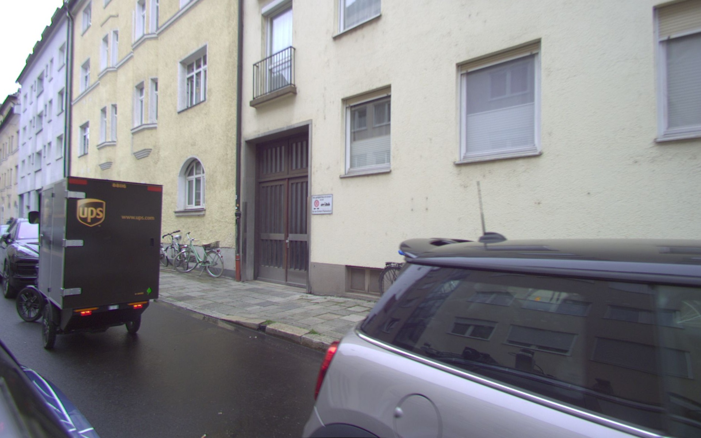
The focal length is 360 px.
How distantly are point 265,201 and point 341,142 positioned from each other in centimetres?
323

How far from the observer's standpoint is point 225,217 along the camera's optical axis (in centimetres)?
981

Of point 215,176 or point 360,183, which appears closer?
point 360,183

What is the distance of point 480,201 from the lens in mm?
5376

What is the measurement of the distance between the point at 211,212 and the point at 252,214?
1.66 m

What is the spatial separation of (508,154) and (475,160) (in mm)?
452

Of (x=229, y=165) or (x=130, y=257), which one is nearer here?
(x=130, y=257)

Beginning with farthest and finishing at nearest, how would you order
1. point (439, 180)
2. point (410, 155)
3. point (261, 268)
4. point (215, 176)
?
point (215, 176) > point (261, 268) > point (410, 155) > point (439, 180)

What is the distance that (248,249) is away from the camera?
9.40 meters

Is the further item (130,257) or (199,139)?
(199,139)

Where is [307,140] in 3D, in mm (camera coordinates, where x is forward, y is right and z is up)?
(8458, -861, 1742)

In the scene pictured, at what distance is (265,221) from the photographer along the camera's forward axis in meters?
9.49

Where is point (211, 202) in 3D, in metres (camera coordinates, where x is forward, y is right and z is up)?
(10.46, -3.82, 0.43)

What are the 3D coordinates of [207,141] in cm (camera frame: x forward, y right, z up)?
(1063, -401, 216)

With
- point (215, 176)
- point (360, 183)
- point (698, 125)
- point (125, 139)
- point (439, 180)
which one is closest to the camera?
point (698, 125)

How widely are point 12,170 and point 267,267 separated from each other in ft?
130

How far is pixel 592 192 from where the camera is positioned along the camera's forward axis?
4504 mm

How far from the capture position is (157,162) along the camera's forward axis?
13.0m

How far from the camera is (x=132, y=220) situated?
4.28 metres

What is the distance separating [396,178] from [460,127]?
1.33 metres

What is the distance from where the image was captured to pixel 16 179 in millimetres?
34438

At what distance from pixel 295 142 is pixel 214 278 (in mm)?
4167

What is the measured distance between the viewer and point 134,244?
4246 millimetres
